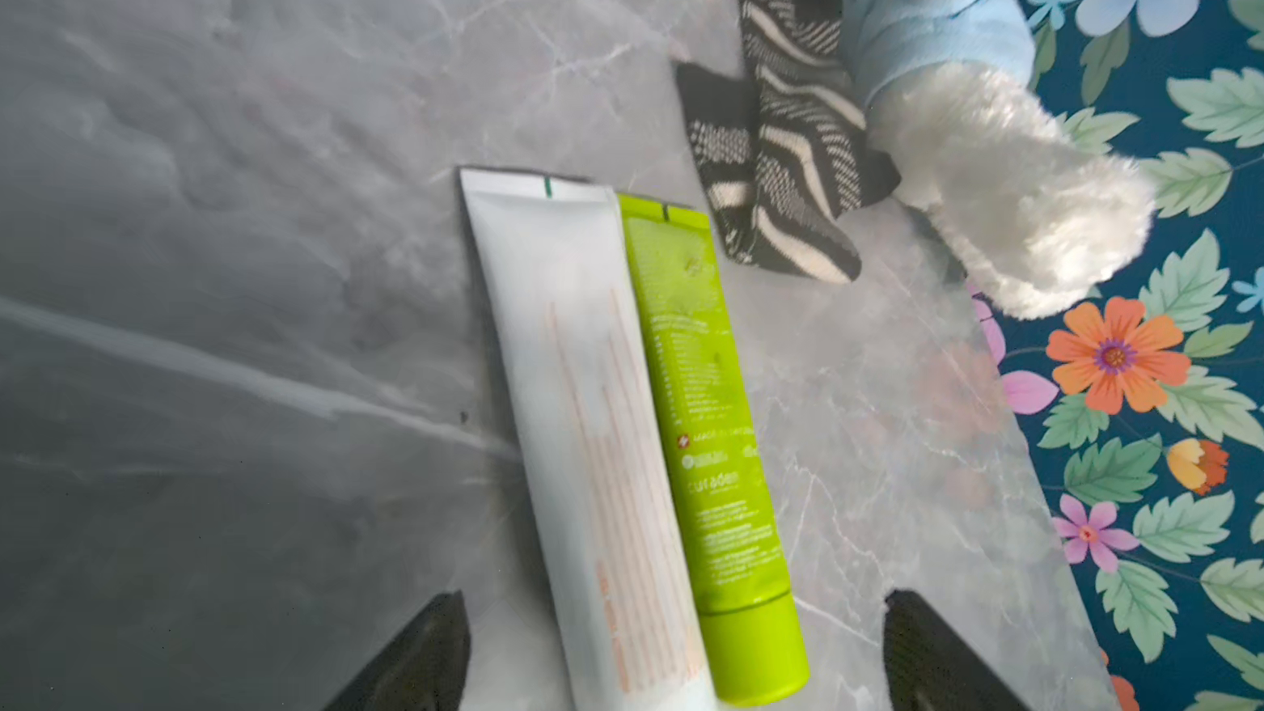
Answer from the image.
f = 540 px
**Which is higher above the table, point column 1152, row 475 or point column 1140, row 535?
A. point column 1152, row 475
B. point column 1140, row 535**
A

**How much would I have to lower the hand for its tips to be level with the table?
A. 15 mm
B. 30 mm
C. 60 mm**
C

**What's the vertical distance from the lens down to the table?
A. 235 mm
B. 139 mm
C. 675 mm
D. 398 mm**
B

